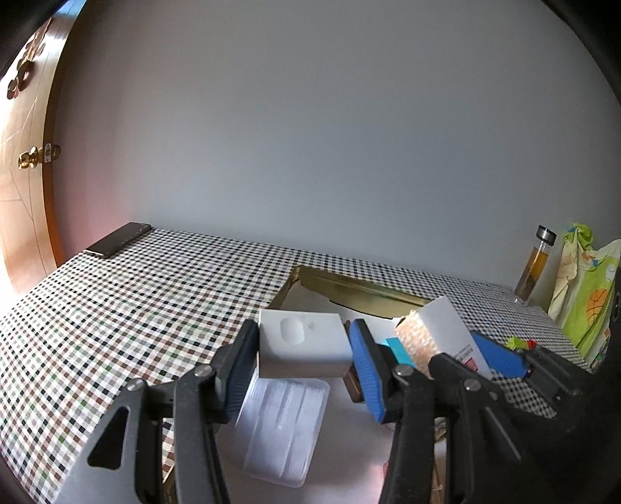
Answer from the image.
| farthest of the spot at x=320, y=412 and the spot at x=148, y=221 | spot at x=148, y=221 |
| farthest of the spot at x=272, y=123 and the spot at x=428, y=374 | spot at x=272, y=123 |
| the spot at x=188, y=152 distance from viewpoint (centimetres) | 41.7 |
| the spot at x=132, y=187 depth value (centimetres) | 44.8 |
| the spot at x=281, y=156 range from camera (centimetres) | 42.0 |
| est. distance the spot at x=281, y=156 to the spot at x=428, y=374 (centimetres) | 42.3 |
